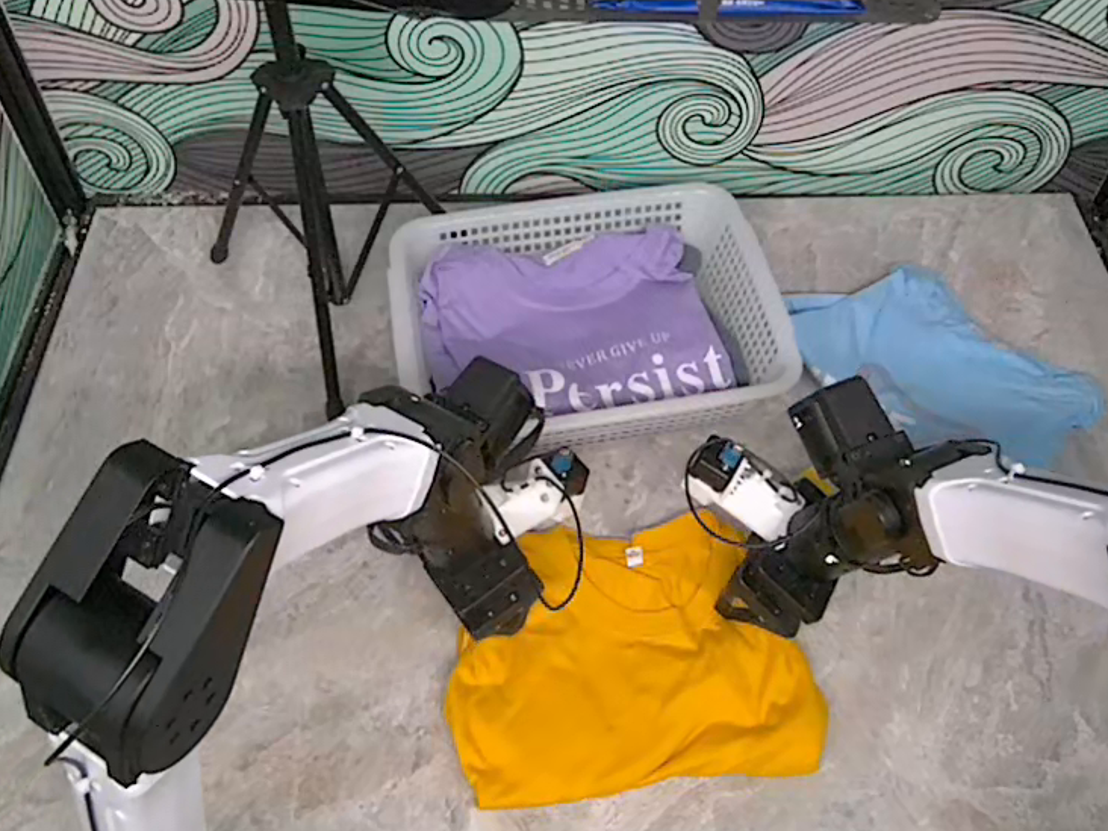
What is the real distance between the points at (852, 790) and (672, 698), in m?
0.151
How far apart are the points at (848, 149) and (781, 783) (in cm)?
68.7
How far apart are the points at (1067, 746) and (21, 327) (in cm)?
106.8
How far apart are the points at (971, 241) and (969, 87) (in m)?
0.168
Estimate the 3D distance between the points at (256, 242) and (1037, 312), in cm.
83.2
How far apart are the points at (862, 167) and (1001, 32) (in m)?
0.207
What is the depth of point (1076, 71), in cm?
116.4
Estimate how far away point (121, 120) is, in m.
1.193
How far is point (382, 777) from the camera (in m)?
0.843
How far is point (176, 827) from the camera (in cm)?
58.5
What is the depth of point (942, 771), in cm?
84.6
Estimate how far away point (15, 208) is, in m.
1.164
